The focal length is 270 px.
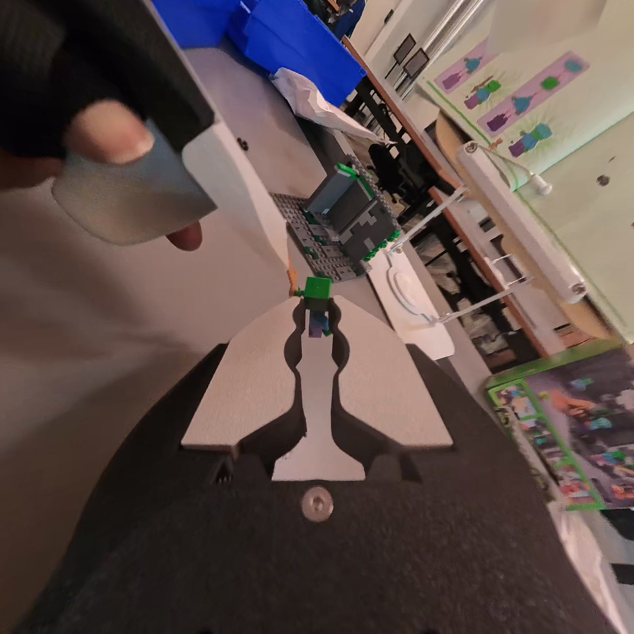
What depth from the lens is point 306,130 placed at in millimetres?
499

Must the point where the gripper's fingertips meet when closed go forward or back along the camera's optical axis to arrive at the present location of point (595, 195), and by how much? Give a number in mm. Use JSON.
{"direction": "forward", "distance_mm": 131}

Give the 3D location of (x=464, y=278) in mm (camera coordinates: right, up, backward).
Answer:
(942, 247, -1696)

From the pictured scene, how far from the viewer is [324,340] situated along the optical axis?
0.25m

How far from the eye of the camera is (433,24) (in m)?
3.97

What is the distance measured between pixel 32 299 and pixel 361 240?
298 mm

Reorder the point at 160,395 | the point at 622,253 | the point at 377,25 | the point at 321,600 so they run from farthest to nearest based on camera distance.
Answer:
1. the point at 377,25
2. the point at 622,253
3. the point at 160,395
4. the point at 321,600

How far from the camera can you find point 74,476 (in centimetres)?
11.1

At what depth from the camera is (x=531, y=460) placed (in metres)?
0.40

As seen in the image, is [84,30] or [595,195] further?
[595,195]

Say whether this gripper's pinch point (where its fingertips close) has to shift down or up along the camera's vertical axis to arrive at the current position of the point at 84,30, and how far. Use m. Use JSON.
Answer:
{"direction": "up", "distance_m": 0.051}

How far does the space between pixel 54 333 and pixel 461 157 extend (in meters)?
0.39

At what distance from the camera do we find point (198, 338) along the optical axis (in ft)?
0.57

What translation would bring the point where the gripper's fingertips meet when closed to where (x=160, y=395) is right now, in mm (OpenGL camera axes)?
(-85, -51, -1)

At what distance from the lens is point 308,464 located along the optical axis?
0.18 m

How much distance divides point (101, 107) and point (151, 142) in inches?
0.42

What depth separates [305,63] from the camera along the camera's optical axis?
498mm

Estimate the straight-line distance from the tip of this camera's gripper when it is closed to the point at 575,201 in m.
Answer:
0.33

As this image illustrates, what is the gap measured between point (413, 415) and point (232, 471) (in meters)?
0.05

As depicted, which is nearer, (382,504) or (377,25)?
(382,504)

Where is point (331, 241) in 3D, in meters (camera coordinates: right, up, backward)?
(0.019, 0.098, -0.344)

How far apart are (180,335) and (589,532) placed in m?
0.53

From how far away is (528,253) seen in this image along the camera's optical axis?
299mm

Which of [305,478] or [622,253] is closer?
[305,478]

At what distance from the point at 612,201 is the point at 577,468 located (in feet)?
1.14

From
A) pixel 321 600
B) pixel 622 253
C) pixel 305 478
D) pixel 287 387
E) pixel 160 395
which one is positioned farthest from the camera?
pixel 622 253

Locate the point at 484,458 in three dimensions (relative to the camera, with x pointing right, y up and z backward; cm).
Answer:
(3.8, -3.2, -6.1)
